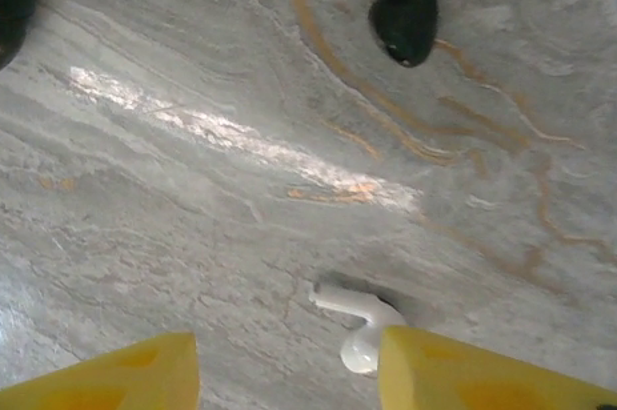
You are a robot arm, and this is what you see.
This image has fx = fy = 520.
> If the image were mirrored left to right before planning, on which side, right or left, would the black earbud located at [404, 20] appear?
Left
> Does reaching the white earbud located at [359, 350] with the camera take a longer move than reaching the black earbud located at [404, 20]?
Yes
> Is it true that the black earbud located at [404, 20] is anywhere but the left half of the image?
Yes
